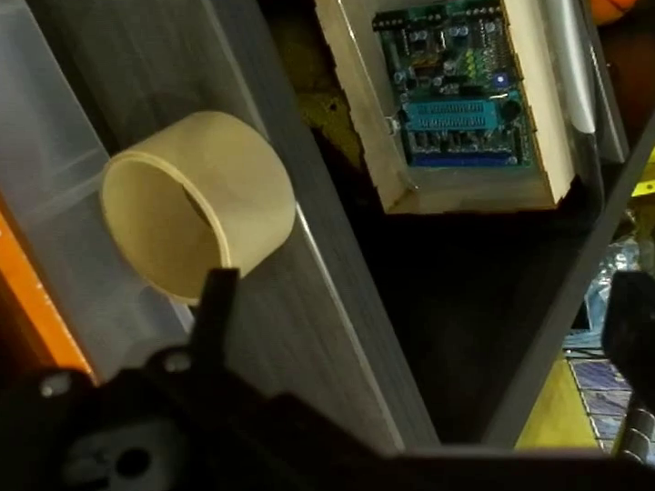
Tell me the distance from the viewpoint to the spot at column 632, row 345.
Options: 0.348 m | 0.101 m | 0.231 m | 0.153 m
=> 0.153 m
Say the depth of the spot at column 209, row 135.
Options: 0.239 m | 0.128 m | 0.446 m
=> 0.239 m
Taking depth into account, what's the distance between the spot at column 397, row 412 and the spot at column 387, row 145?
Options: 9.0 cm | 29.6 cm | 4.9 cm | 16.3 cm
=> 29.6 cm
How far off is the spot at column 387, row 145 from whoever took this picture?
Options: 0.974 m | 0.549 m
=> 0.549 m
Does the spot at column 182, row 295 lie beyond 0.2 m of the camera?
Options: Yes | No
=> Yes
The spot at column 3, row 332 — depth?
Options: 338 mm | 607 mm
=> 338 mm
